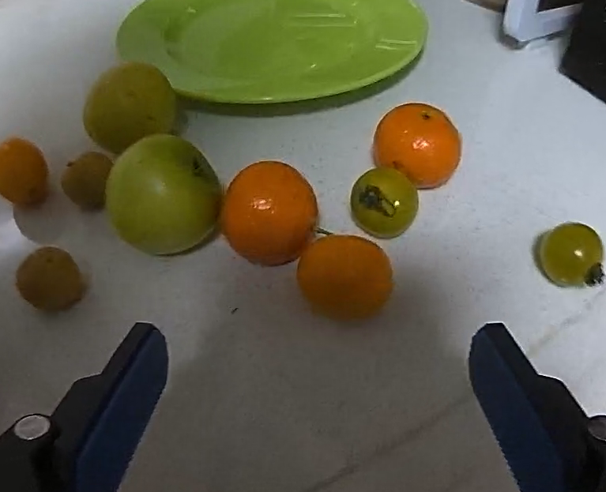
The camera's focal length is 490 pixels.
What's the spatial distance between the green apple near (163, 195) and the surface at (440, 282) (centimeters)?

11.9

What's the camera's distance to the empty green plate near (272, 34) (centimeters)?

33.0

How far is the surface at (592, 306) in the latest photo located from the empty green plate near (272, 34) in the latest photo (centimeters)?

27.5

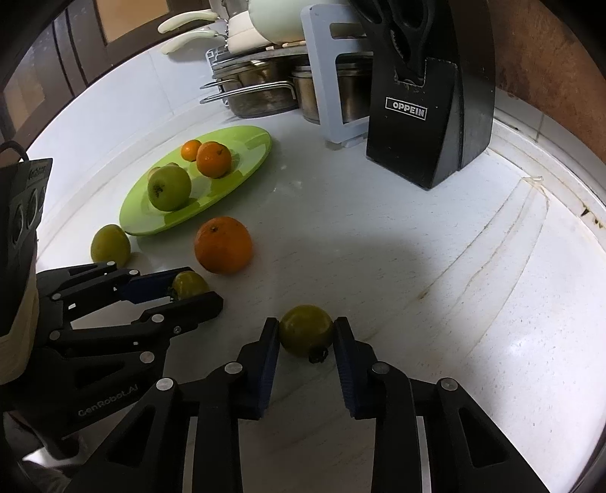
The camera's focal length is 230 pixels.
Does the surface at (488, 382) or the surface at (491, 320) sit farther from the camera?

surface at (491, 320)

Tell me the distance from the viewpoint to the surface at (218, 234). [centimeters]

14.6

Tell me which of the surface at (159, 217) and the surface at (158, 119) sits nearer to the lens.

surface at (159, 217)

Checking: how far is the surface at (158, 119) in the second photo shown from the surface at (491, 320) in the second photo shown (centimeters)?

66.5

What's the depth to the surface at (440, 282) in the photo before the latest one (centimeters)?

20.3

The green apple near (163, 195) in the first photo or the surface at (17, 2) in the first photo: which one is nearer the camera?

green apple near (163, 195) in the first photo

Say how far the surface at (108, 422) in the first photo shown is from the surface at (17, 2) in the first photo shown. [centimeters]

53.9

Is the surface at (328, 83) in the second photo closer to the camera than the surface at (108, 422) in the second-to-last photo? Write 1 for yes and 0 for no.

0

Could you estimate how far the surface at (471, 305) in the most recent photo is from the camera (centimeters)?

12.3

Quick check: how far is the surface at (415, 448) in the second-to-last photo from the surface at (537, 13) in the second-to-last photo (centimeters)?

31.3

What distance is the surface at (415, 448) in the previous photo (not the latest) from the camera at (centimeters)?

15.9

